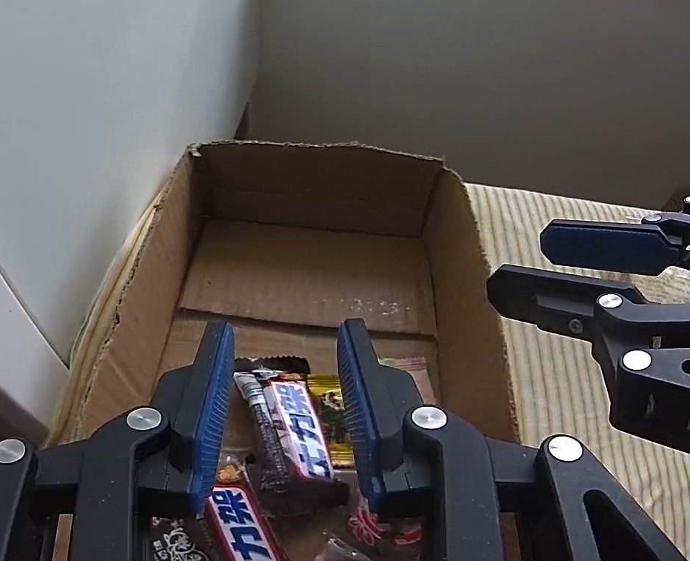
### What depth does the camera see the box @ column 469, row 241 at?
It's about 24.1 cm away.

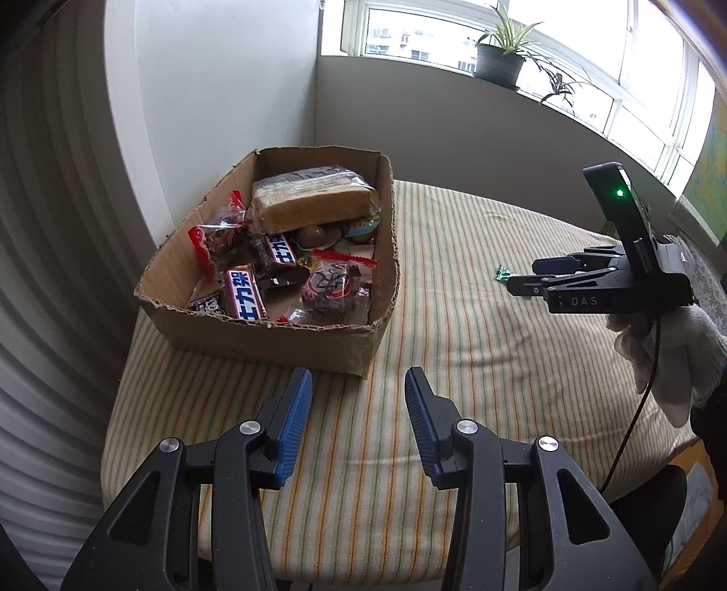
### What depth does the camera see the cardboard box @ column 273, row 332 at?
It's about 13.7 cm away.

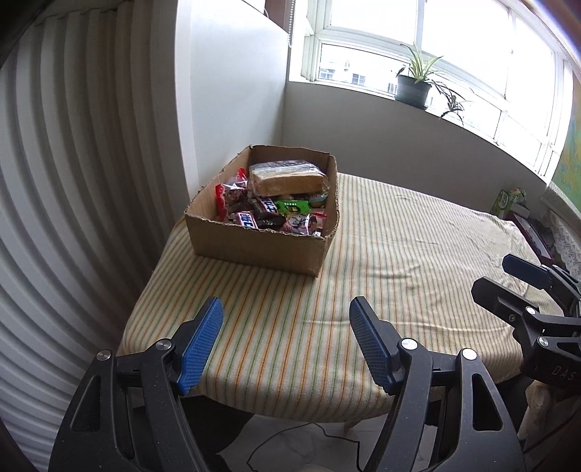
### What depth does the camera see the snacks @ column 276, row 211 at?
It's about 30.1 cm away.

